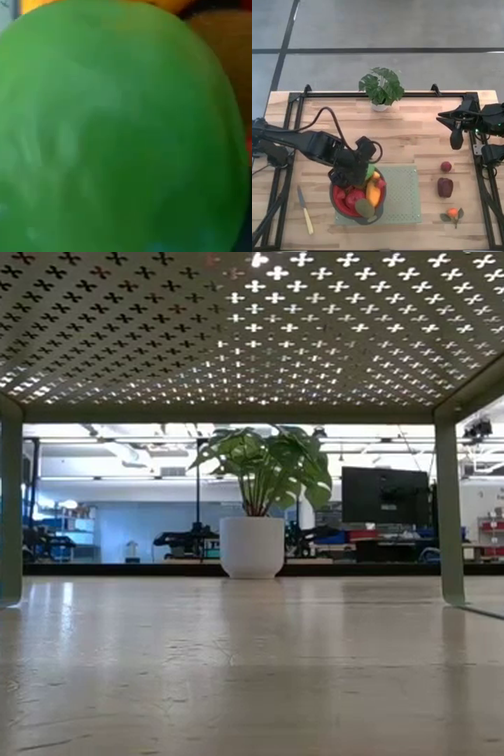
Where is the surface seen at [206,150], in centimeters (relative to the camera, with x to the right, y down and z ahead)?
(1.6, 0.5, 6.9)

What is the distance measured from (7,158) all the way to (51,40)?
2.8 centimetres

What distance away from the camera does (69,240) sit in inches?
2.43

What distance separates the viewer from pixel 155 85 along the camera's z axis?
66 mm

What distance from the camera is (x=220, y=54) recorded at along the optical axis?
0.115 m

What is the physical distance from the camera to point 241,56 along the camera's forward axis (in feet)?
0.379

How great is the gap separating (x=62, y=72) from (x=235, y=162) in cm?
4.3

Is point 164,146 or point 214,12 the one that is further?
point 214,12

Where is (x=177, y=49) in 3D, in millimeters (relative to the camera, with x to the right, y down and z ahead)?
(11, -17, 73)

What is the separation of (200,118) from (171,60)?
14mm

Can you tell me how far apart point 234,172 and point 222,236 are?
14 millimetres

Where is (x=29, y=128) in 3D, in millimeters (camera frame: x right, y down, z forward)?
(-20, 1, 63)

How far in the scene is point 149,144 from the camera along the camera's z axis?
64mm

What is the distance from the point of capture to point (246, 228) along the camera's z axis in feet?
0.298

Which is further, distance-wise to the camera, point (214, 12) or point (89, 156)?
point (214, 12)

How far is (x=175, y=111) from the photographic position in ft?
0.218

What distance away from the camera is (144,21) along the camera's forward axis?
0.074 metres

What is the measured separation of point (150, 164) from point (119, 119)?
1.1 cm

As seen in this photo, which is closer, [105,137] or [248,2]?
[105,137]

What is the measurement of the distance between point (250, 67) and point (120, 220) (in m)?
0.079

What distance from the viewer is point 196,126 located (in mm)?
68
